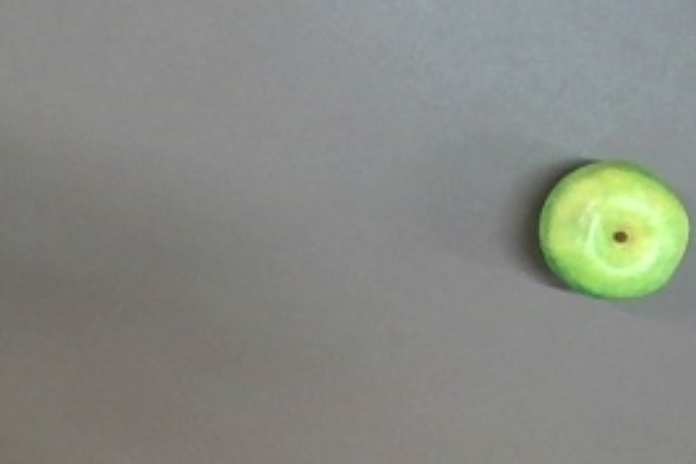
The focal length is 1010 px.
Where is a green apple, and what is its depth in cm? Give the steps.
Pixel: (611, 222)
Edges: (562, 180), (665, 283)
Size in pixels = sqrt((665 - 562)^2 + (283 - 180)^2) = 146 px
Real size ≈ 8.1 cm
Distance from the camera = focal length * real size / size in pixels = 1010 * 8.1 / 146 = 56.0 cm
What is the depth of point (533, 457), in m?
0.66
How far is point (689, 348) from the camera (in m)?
0.64
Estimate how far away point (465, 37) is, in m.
0.61
